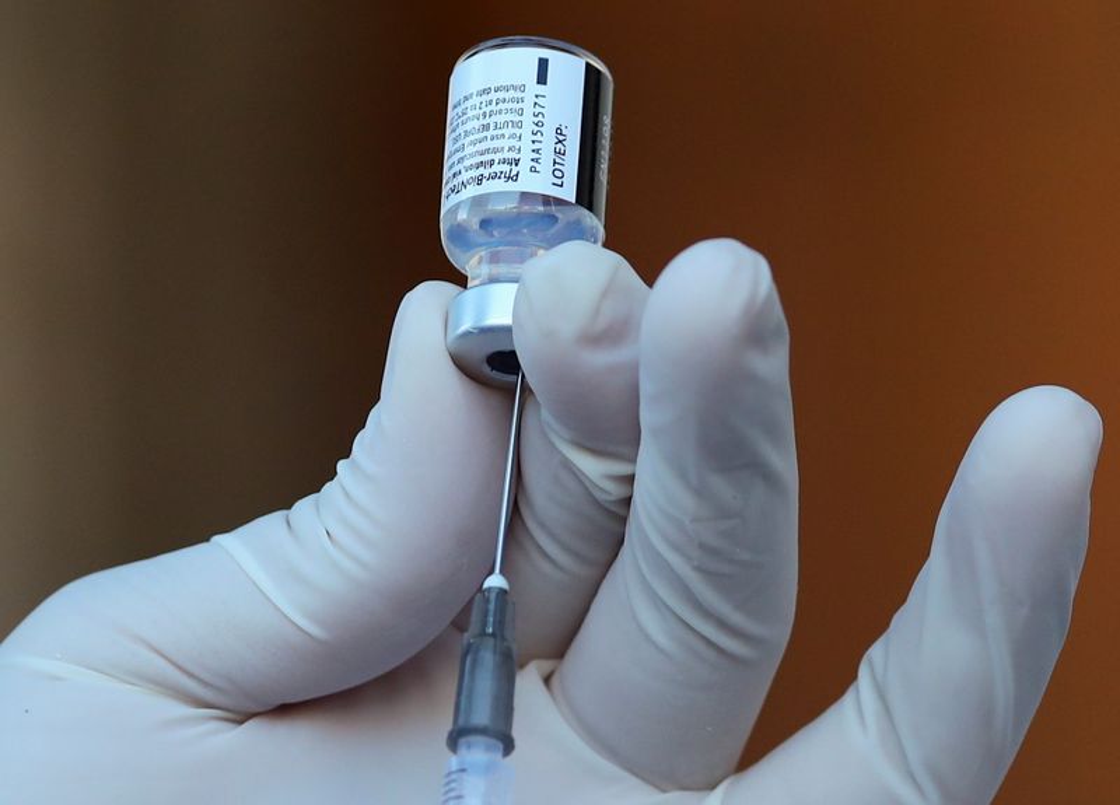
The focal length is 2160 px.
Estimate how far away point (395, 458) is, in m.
0.219
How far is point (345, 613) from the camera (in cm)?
21.8
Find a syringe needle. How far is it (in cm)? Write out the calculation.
Position in the image: (508, 480)
Endpoints: (492, 584), (520, 371)
Span in the image = √((520 - 492)² + (584 - 371)²) = 215 px
Actual span ≈ 2.1 cm
Distance from the camera = focal length × actual span / span in the image = 2160 × 2.1 / 215 = 21.1 cm
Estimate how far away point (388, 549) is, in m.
0.217
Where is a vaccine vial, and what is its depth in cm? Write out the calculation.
Position in the image: (518, 179)
Endpoints: (476, 378), (549, 39)
Span in the image = √((549 - 476)² + (378 - 39)²) = 347 px
Actual span ≈ 3.5 cm
Distance from the camera = focal length × actual span / span in the image = 2160 × 3.5 / 347 = 21.8 cm
